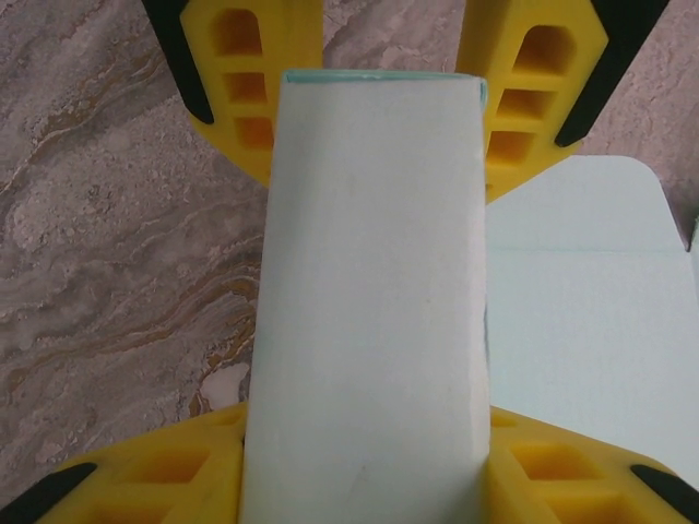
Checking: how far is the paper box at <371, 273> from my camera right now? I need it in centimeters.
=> about 7.1cm
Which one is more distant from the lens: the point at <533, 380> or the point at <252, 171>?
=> the point at <533, 380>
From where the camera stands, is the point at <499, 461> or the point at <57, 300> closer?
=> the point at <499, 461>
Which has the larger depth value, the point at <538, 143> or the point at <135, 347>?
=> the point at <135, 347>
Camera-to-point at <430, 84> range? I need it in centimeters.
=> about 7.9cm
